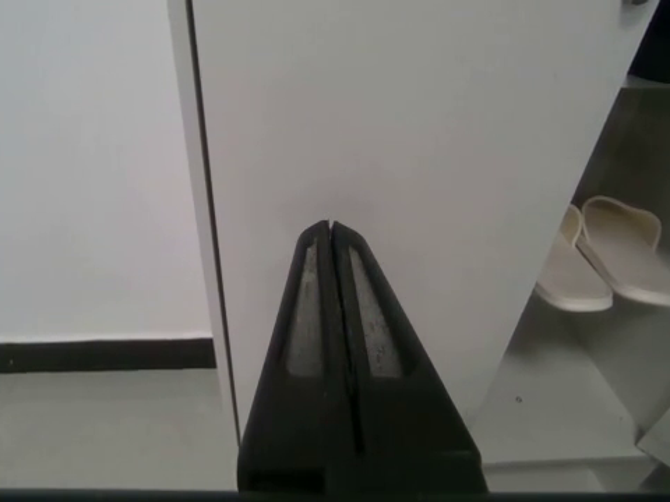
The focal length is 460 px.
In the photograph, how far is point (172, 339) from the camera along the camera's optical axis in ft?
2.266

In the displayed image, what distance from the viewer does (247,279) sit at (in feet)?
0.962

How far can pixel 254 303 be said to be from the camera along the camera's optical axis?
307 millimetres

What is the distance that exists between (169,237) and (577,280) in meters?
0.466

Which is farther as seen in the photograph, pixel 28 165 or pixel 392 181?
pixel 28 165

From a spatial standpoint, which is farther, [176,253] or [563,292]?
[176,253]

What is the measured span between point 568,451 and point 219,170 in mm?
516

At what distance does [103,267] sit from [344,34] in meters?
0.521

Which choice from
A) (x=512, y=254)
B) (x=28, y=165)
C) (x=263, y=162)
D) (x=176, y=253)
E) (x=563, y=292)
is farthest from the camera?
(x=176, y=253)

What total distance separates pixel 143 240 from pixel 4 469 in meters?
0.371

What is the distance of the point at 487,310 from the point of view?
1.156ft

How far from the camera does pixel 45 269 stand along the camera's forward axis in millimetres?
597

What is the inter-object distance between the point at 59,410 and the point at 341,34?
69.4 centimetres

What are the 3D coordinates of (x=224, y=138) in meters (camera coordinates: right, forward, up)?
(-0.058, 0.235, 0.058)

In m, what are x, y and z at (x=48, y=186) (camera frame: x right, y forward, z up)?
(-0.348, 0.528, 0.079)

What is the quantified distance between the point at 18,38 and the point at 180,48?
0.356m

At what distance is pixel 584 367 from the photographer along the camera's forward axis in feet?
2.064

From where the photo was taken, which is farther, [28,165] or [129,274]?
[129,274]

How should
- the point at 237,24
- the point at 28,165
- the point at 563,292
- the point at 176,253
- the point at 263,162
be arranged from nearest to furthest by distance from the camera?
the point at 237,24
the point at 263,162
the point at 563,292
the point at 28,165
the point at 176,253

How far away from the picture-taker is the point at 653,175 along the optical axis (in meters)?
0.538

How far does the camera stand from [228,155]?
240 mm

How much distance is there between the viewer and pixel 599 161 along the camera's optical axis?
59.5 cm

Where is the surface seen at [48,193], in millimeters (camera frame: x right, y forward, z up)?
(-352, 533, 71)
